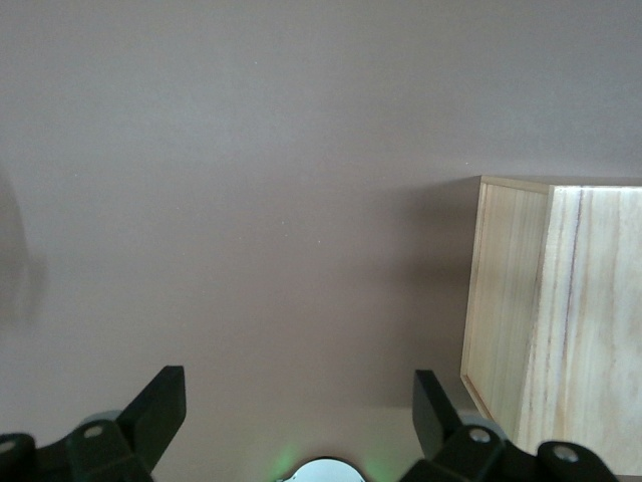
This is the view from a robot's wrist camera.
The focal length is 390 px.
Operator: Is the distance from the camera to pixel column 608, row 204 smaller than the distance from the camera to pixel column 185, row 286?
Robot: yes
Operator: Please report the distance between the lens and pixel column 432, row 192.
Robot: roughly 608 millimetres
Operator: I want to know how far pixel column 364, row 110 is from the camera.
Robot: roughly 586 millimetres
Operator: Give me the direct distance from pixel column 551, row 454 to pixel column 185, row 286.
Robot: roughly 633 millimetres
